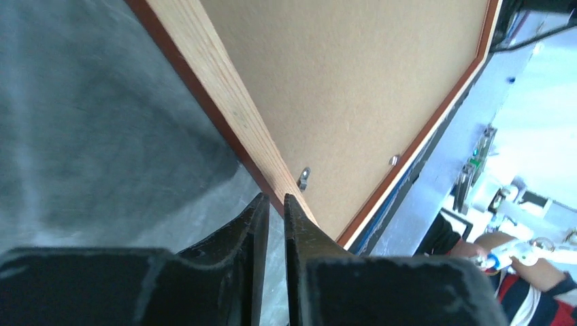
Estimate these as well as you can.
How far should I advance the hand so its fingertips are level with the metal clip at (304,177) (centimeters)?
3.5 centimeters
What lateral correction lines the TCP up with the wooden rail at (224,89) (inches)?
Left 0.7 inches
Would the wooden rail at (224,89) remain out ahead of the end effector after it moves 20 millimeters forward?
No
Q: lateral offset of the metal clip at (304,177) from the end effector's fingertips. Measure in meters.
Right 0.017 meters
